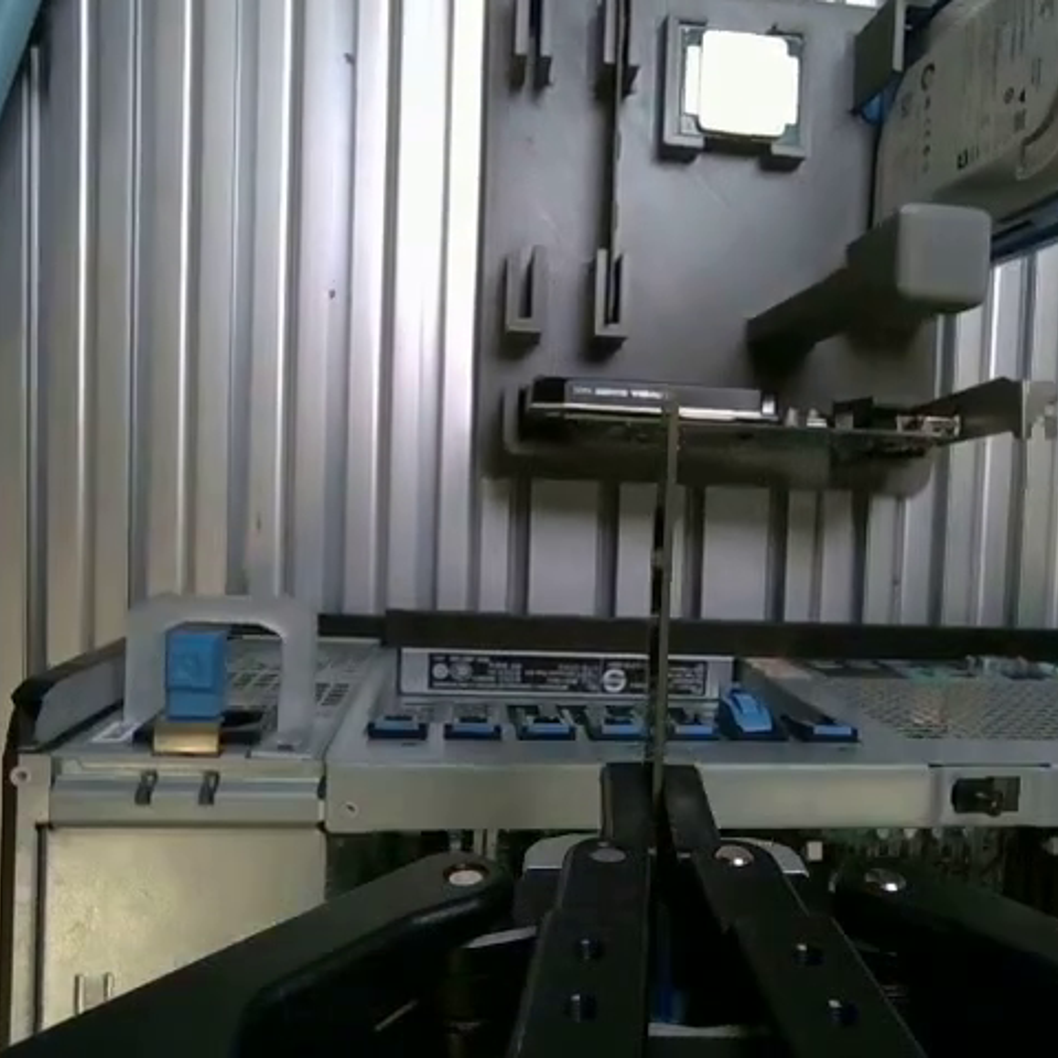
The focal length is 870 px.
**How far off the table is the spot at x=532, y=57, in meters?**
0.022

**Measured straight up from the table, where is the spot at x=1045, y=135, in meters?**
0.123

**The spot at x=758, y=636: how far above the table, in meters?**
0.016

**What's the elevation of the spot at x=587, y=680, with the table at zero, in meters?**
0.016

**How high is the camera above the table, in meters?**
0.381

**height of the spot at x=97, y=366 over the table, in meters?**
0.000

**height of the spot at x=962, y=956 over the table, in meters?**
0.299

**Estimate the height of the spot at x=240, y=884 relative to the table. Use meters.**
0.165

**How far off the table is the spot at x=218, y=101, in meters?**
0.000

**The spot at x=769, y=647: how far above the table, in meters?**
0.017

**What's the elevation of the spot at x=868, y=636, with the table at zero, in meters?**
0.017

